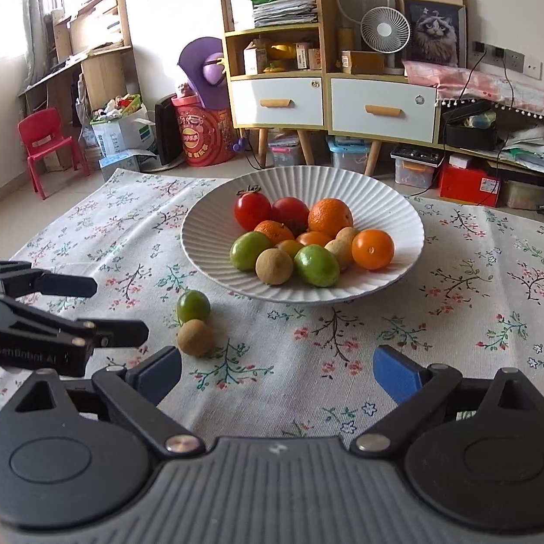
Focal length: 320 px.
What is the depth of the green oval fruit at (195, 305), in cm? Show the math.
Physical size ≈ 2.6 cm
Edges: (176, 308), (209, 303)
Apparent size = sqrt((209 - 176)^2 + (308 - 303)^2) = 33 px
Depth = focal length * physical size / apparent size = 320 * 2.6 / 33 = 25.2 cm
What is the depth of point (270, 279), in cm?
22.3
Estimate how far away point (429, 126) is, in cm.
90.5
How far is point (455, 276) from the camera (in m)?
0.252
